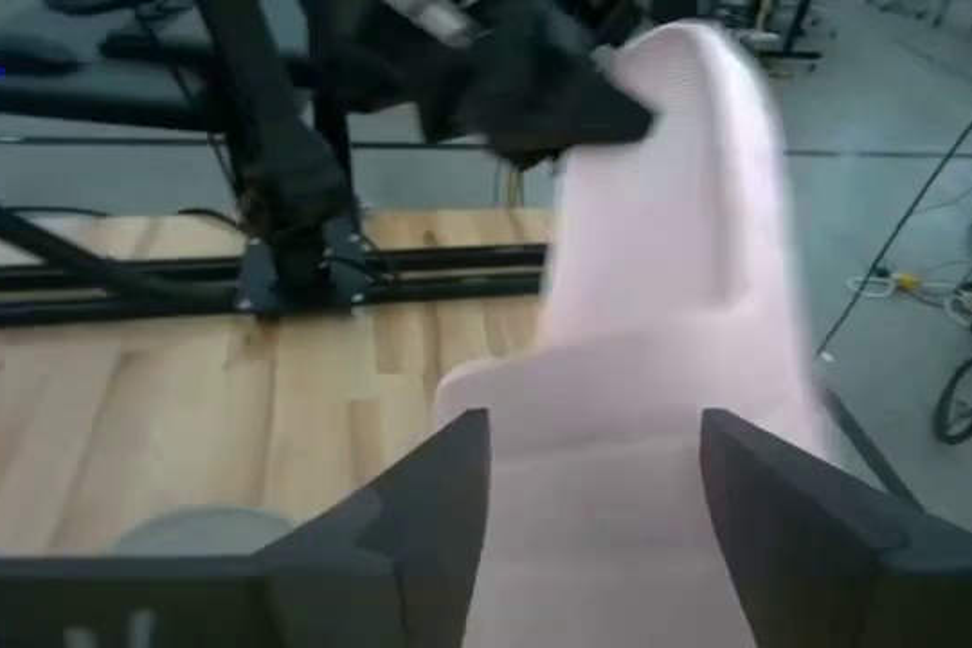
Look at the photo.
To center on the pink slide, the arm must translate right.
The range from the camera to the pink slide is 13 cm.
